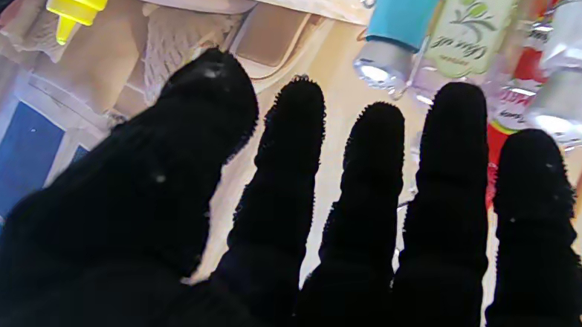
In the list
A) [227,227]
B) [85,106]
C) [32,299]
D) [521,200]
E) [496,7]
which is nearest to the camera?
[32,299]

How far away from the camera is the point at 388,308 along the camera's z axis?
0.336 ft

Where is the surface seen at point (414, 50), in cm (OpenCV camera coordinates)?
(7.3, -6.6, 23.1)

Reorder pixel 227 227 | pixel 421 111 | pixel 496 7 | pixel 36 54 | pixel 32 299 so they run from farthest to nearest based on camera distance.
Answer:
pixel 36 54 → pixel 227 227 → pixel 421 111 → pixel 496 7 → pixel 32 299

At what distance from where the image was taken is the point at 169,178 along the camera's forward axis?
67 millimetres

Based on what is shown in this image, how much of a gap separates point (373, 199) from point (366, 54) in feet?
0.458

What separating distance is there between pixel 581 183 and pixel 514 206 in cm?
32.7

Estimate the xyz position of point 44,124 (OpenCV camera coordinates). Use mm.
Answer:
(-425, -69, 727)

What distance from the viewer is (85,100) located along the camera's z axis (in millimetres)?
681

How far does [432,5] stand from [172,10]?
0.515 metres

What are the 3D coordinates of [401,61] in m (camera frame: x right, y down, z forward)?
(0.065, -0.060, 0.231)

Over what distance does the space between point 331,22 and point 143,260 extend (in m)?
0.486

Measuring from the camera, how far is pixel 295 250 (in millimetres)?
118

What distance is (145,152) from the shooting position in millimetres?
67

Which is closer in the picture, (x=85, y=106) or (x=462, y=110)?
(x=462, y=110)

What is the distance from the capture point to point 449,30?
0.197 meters

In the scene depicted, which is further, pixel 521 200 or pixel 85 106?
pixel 85 106

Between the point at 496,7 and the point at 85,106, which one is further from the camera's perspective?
the point at 85,106

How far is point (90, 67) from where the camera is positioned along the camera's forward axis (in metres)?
0.699

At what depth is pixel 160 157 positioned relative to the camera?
68mm

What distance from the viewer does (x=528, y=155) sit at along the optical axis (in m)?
0.111

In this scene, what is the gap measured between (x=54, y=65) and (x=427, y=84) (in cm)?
76.1

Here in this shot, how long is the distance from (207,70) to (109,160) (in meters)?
0.027
